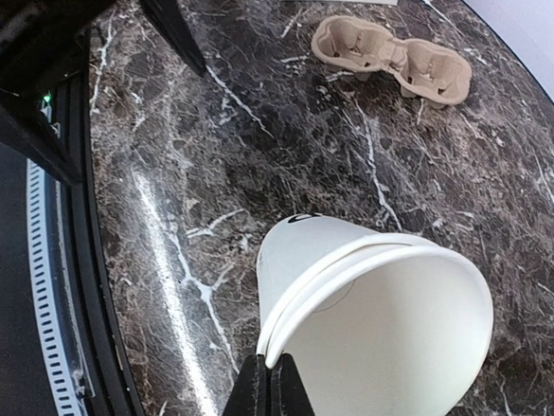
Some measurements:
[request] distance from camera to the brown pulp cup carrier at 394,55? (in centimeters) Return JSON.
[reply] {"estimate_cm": 36.8}
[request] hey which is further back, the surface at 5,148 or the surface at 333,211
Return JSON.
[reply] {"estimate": "surface at 5,148"}
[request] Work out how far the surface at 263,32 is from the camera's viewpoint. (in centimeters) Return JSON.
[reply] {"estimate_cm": 45.8}
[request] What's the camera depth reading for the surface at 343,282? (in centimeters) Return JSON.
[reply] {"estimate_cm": 8.4}
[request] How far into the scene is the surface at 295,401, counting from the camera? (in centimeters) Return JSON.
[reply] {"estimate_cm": 6.6}
